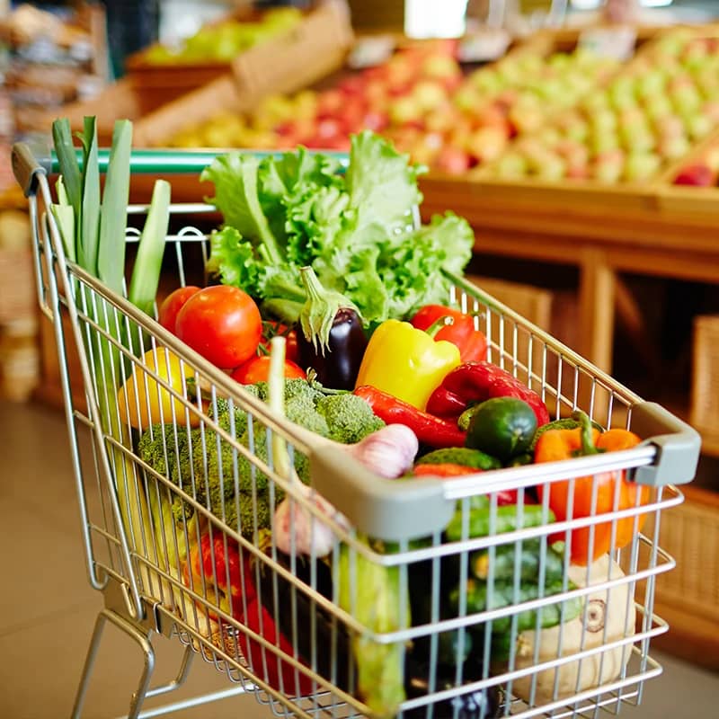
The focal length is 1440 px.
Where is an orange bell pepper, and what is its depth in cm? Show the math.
Location: (591, 488)
Endpoints: (575, 414), (608, 551)
Size in pixels = √((608 − 575)² + (551 − 414)²) = 141 px
Real size ≈ 10.8 cm
Depth = focal length × real size / size in pixels = 1440 × 10.8 / 141 = 110.3 cm
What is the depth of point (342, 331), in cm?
136.2
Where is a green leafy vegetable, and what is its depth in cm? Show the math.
Location: (332, 231)
Endpoints: (210, 199), (469, 255)
Size in pixels = √((469 − 210)² + (255 − 199)²) = 265 px
Real size ≈ 27.9 cm
Depth = focal length × real size / size in pixels = 1440 × 27.9 / 265 = 151.6 cm
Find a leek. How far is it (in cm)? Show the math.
Location: (106, 265)
Endpoints: (92, 118), (146, 589)
Size in pixels = √((146 − 92)² + (589 − 118)²) = 474 px
Real size ≈ 44.3 cm
Depth = focal length × real size / size in pixels = 1440 × 44.3 / 474 = 134.6 cm
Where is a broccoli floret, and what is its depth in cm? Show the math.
Location: (226, 462)
Endpoints: (173, 482), (363, 403)
Size in pixels = √((363 − 173)² + (482 − 403)²) = 206 px
Real size ≈ 17.2 cm
Depth = focal length × real size / size in pixels = 1440 × 17.2 / 206 = 120.2 cm
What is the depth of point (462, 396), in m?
1.296
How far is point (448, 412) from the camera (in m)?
1.305
